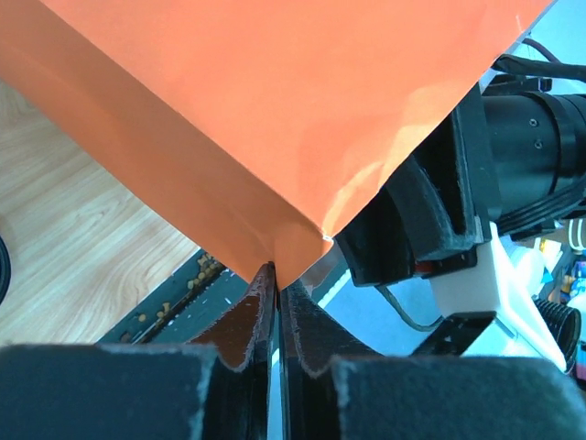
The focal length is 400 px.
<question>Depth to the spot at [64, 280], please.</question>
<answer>29.8cm</answer>
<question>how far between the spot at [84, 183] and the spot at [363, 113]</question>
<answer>26.4cm</answer>
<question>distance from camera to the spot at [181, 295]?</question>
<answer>38.1cm</answer>
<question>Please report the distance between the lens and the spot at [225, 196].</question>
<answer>11.9cm</answer>
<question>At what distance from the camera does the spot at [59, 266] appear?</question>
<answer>29.5cm</answer>
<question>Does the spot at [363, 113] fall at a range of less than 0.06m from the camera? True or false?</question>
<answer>false</answer>
